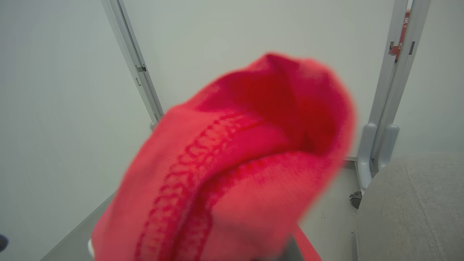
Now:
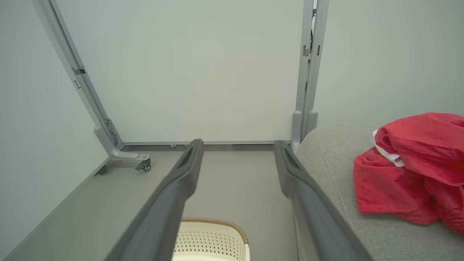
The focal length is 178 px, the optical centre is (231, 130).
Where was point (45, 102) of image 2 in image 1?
[110, 97]
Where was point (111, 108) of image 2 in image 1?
[166, 104]
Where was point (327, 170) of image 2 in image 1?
[426, 228]
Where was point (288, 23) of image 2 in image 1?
[372, 13]
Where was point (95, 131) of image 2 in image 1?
[151, 126]
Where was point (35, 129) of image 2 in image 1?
[100, 122]
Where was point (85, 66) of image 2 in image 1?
[146, 63]
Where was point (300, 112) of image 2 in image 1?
[374, 125]
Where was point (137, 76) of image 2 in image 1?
[191, 75]
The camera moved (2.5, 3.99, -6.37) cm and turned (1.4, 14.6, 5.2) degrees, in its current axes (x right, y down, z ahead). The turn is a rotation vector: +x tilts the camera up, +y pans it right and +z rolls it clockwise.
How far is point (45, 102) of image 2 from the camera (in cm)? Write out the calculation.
In image 1: (110, 97)
Lens distortion: too large to triangulate
Depth by eye ≈ 61.5 cm
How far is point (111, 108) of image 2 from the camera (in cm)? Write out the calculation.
In image 1: (166, 104)
Lens distortion: small
With the camera's turn undone = (166, 104) rotated by (-1.4, -14.6, -5.2) degrees = (106, 114)
Disparity in y = 114 − 108 = 6 px, too small to triangulate
Depth by eye ≈ 90.0 cm
